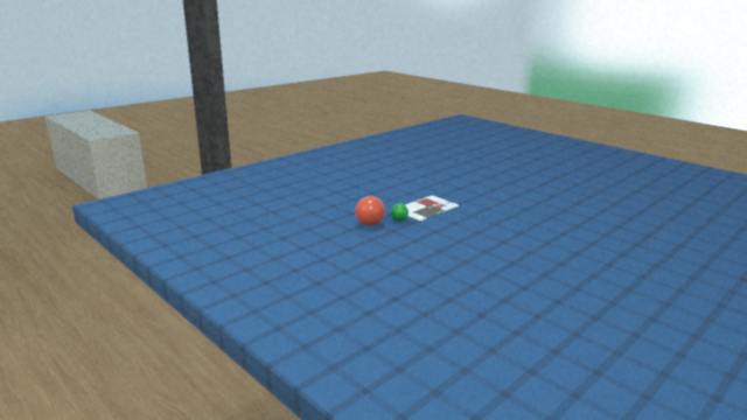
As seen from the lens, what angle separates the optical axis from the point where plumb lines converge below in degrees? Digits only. 67
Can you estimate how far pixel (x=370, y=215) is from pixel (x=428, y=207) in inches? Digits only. 5
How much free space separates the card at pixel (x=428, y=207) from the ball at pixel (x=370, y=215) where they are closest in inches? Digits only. 2
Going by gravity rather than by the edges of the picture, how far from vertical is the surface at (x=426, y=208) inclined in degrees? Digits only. 90
